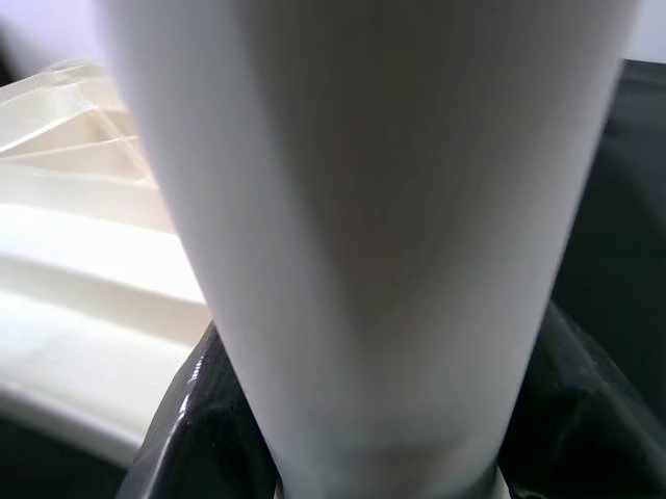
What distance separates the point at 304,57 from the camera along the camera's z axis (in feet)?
0.14

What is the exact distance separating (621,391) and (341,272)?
0.04 meters

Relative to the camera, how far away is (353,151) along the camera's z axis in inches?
1.84

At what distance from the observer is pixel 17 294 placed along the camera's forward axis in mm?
199

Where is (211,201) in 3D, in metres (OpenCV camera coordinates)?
(-0.016, -0.006, 0.055)

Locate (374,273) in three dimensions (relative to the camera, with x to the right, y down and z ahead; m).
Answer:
(0.005, 0.004, 0.053)

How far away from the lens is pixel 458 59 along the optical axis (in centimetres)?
4.3

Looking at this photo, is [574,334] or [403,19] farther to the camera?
[574,334]

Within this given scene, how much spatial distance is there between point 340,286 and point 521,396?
3.0 centimetres

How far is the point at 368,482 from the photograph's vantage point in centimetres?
5.6

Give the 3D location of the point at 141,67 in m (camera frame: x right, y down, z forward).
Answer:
(-0.024, -0.022, 0.052)

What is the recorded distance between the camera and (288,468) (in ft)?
0.20

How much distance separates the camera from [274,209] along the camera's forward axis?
0.05 m

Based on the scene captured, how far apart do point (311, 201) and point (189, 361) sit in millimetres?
34

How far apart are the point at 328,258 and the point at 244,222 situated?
0.01 meters

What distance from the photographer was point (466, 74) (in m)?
0.04

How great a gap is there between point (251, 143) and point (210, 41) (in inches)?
0.46

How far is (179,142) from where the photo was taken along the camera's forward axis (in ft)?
0.18
